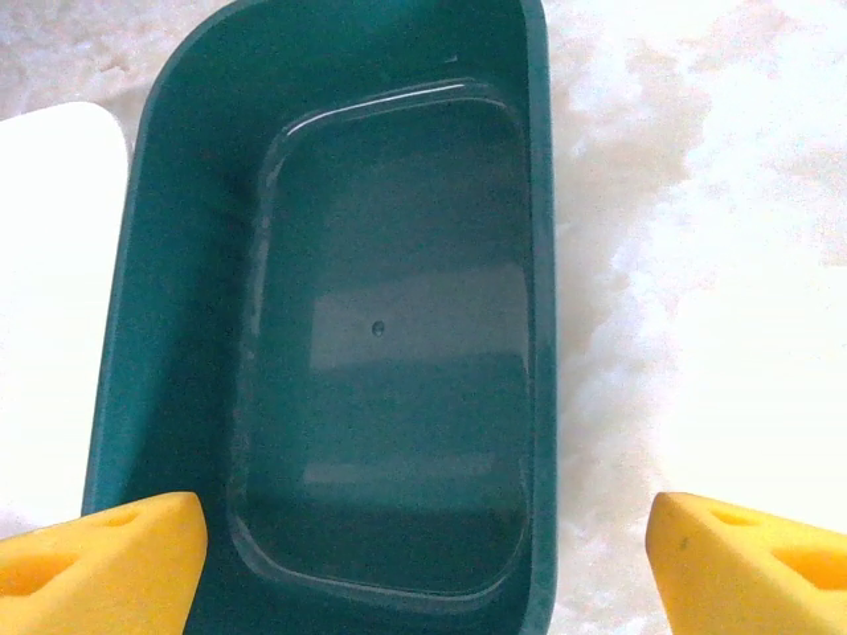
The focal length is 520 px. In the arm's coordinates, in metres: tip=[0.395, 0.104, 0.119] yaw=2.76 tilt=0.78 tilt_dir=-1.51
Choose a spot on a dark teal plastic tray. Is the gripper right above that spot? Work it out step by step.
Dark teal plastic tray: pixel (385, 332)
Where the gripper would land: (536, 484)
Error right in the image ≈ -0.060 m
Error up in the image ≈ 0.060 m
Image right, in the arm's axes = (cos(yaw), sin(yaw)) = (cos(2.76), sin(2.76)) = (-0.928, 0.372)
Image up, in the arm's axes = (-sin(yaw), cos(yaw)) = (-0.372, -0.928)
Move = error right × image right + error up × image up = -0.060 × (-0.928, 0.372) + 0.060 × (-0.372, -0.928) = (0.033, -0.078) m
Target = tip + move = (0.395, 0.104) + (0.033, -0.078) = (0.428, 0.026) m
Length of the move = √(0.033² + (-0.078)²) = 0.085 m
Lined up (within 0.02 m)? 0.085 ≥ 0.02, so no
